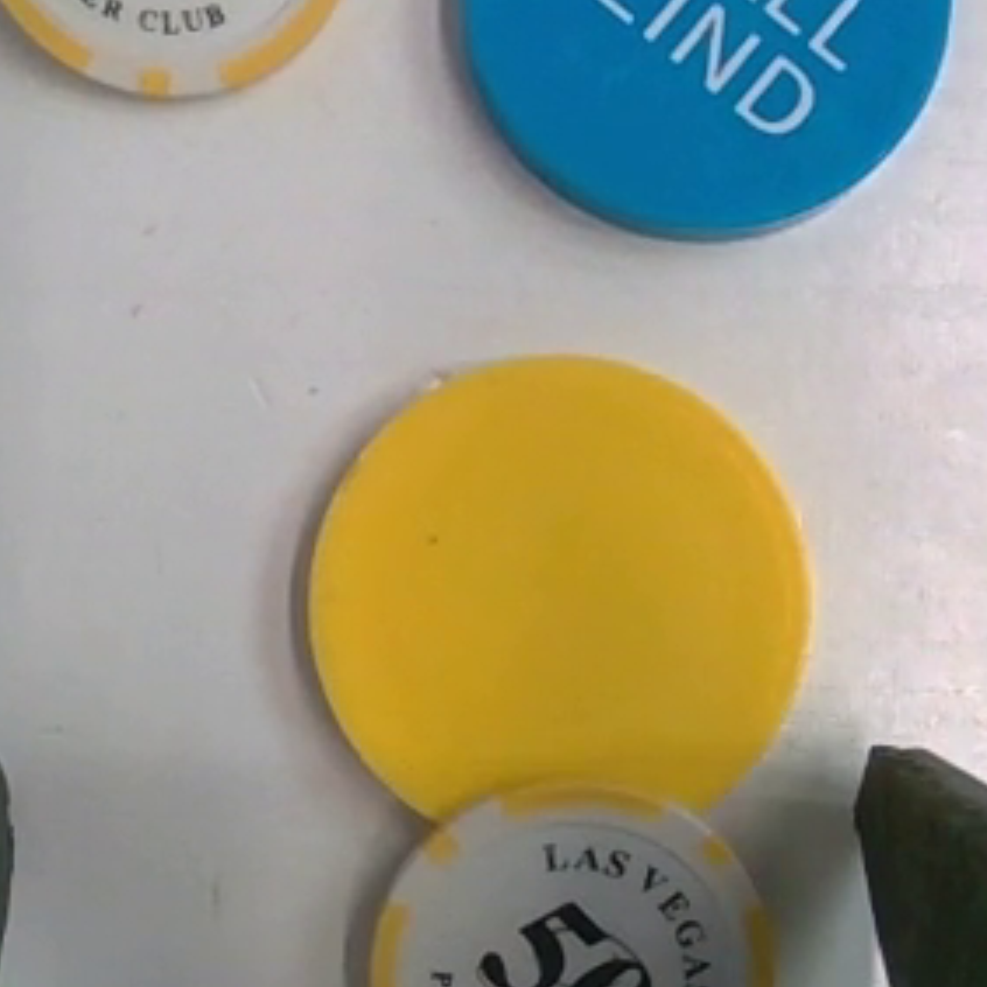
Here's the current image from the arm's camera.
(1) 0.03 meters: is the yellow button wider than that?
Solution: Yes.
